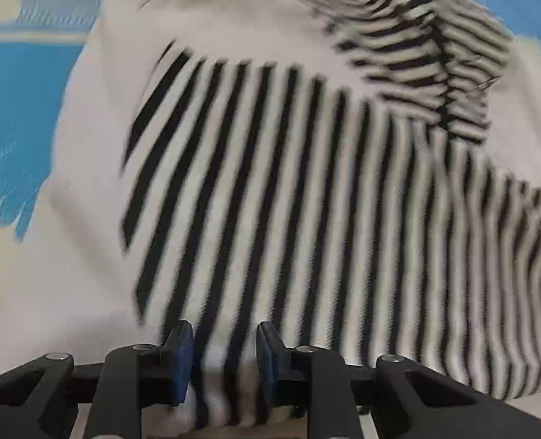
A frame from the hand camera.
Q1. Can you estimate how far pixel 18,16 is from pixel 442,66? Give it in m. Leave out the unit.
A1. 0.331

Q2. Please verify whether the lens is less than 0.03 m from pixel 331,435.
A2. no

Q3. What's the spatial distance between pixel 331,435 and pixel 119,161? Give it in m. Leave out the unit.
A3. 0.169

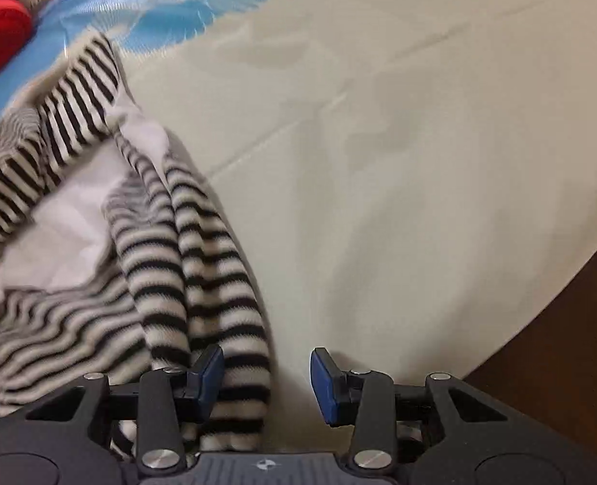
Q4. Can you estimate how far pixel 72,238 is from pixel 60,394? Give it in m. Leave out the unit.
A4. 0.224

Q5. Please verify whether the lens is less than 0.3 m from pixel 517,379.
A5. yes

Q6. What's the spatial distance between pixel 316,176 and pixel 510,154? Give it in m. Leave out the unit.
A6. 0.127

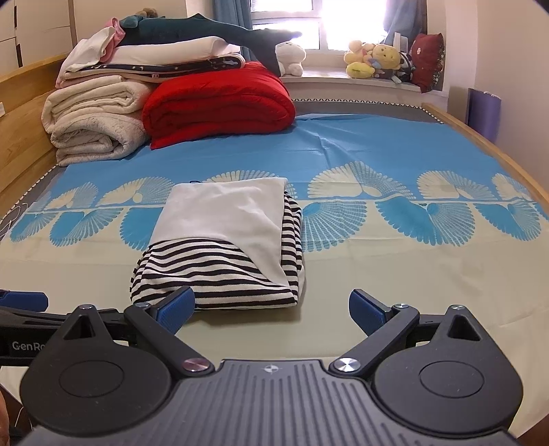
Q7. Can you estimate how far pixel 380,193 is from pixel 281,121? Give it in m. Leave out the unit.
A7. 0.504

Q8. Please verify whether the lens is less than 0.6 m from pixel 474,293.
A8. yes

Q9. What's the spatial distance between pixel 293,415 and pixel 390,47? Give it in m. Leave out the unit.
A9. 1.744

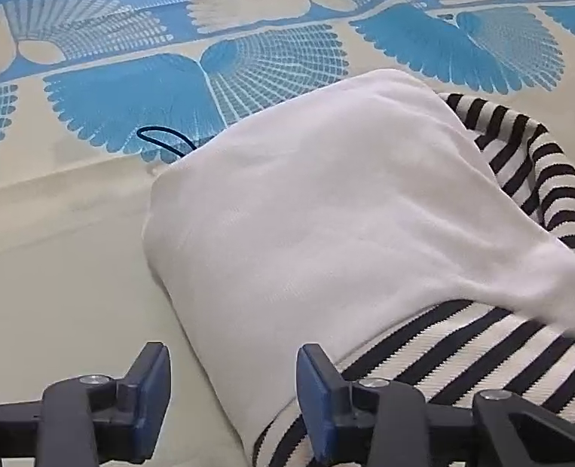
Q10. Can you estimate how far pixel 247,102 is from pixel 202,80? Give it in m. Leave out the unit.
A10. 0.050

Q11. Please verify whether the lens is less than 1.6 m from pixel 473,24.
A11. yes

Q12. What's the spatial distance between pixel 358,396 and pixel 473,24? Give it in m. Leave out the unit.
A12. 0.638

